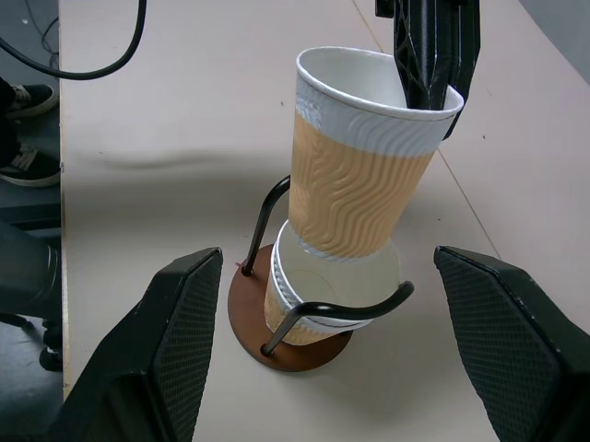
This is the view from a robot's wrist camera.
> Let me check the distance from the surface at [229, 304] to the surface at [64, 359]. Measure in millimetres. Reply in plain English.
Measured point to point, the surface at [229, 304] and the surface at [64, 359] are 117 mm apart.
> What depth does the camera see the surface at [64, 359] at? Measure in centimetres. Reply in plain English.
The depth of the surface at [64, 359] is 24.8 cm.
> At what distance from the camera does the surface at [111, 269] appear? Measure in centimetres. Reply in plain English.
The distance from the camera to the surface at [111, 269] is 28.4 cm.
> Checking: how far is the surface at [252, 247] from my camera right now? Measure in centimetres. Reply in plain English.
The surface at [252, 247] has a depth from the camera of 25.6 cm.
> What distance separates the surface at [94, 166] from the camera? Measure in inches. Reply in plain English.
The distance from the camera to the surface at [94, 166] is 12.8 in.
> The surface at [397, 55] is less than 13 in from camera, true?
yep
